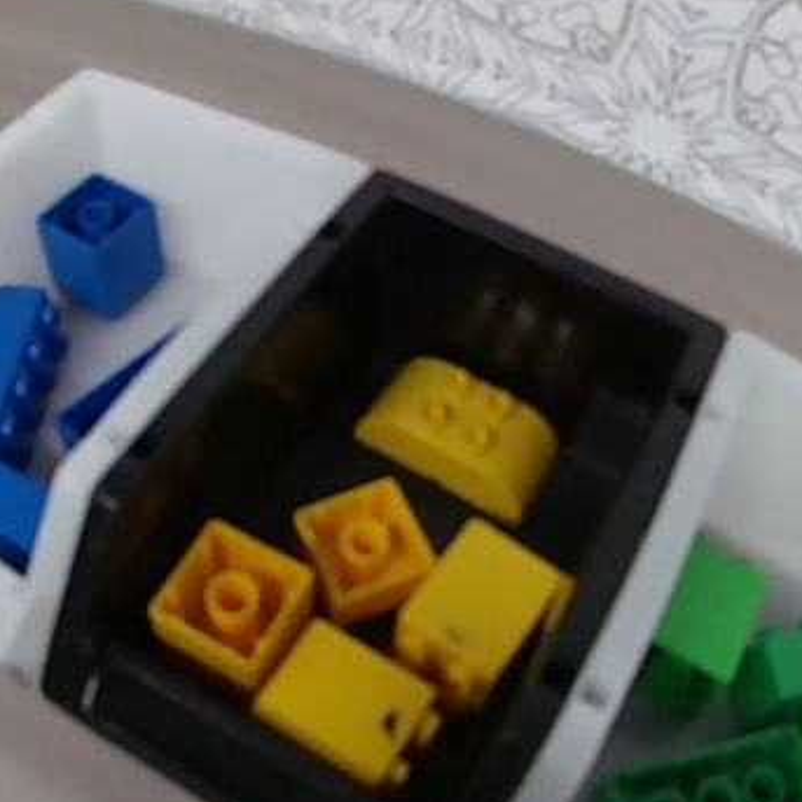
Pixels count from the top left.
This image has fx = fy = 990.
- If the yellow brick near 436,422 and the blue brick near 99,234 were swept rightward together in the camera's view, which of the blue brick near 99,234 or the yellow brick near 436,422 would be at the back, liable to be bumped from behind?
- the blue brick
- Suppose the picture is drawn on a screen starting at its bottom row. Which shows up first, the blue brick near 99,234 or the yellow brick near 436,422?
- the yellow brick
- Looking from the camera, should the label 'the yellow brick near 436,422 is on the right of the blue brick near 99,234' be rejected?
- no
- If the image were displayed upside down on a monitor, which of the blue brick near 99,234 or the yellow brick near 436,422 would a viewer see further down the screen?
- the blue brick
